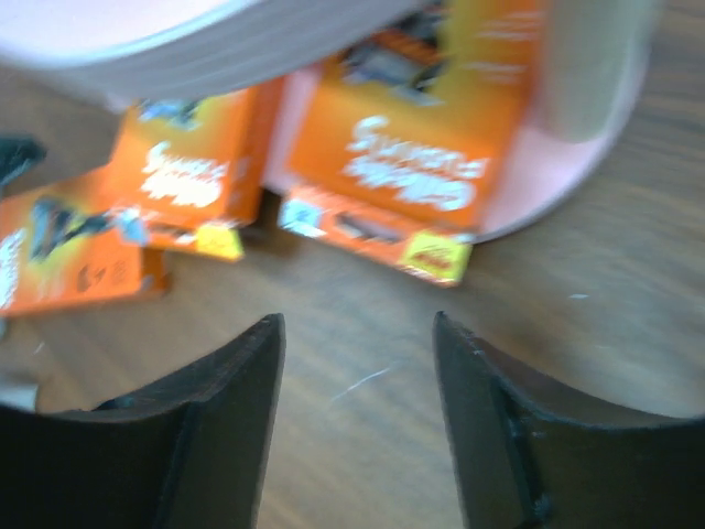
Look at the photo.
- range to point (172, 497): 6 cm
- point (603, 143) behind point (257, 478) (depth): 7 cm
- more distant: point (36, 186) or point (396, 283): point (36, 186)
